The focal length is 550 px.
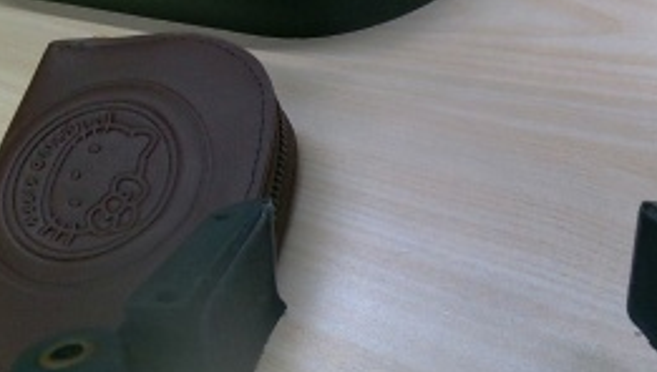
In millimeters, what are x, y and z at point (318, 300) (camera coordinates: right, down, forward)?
(-2, 32, 155)

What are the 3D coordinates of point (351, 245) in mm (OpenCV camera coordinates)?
(7, 17, 162)

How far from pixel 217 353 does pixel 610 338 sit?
98 mm

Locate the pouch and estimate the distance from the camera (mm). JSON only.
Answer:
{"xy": [86, 194], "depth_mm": 156}

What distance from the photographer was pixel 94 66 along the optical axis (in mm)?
178

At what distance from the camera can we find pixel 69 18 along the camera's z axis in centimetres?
26.6

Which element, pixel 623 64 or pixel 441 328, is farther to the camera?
pixel 623 64

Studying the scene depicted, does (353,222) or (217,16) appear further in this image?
(217,16)

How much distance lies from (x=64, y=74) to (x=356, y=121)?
3.55 inches

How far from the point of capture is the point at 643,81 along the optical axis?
0.529 ft

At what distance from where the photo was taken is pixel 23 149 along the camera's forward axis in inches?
6.63

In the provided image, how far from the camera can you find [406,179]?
0.168m

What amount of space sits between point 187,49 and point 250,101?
0.101 ft

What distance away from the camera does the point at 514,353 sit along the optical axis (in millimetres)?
131

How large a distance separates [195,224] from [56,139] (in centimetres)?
5.4

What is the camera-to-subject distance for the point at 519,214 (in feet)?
0.493

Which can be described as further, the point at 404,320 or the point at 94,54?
the point at 94,54

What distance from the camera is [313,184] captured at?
0.581 ft
